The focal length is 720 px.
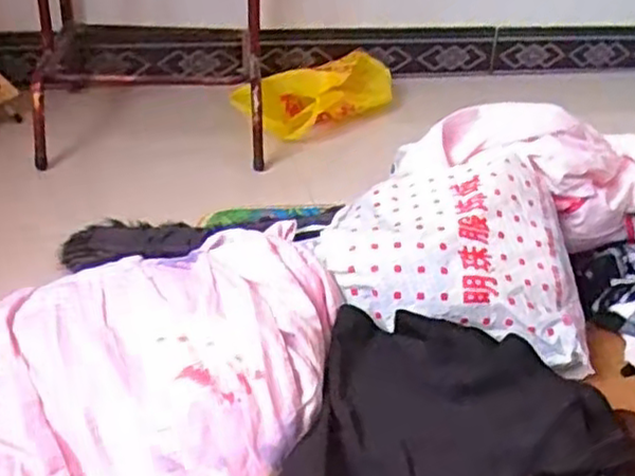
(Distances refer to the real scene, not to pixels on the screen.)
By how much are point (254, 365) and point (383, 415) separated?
0.145 meters

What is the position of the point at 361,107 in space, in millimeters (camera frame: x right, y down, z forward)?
(86, -255, 1410)

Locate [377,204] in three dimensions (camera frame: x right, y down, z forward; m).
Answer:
(0.075, -0.042, 0.903)

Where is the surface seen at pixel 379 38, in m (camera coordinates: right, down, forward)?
(0.135, -0.436, 1.579)

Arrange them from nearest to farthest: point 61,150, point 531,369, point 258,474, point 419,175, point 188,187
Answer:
1. point 258,474
2. point 531,369
3. point 419,175
4. point 61,150
5. point 188,187

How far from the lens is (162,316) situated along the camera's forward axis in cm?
71.2

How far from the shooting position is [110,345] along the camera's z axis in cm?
69.7

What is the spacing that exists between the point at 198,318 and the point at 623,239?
63.4 cm

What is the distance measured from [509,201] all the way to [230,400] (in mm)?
423

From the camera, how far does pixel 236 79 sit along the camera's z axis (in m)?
1.284

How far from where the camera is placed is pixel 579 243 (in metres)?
0.987

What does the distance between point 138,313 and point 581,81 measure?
139.2 cm

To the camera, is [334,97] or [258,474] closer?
[258,474]

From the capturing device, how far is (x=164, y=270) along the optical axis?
0.802m

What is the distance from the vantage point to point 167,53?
1.394 metres

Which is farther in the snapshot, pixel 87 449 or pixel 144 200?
pixel 144 200

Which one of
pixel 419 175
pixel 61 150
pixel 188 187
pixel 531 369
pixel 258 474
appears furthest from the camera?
pixel 188 187

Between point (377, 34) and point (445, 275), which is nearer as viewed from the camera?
point (445, 275)

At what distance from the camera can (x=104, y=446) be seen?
633 mm

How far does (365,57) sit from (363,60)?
0.57 inches

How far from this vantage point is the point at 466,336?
0.790m

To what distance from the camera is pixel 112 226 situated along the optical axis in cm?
103.1

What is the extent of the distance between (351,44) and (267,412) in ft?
3.505
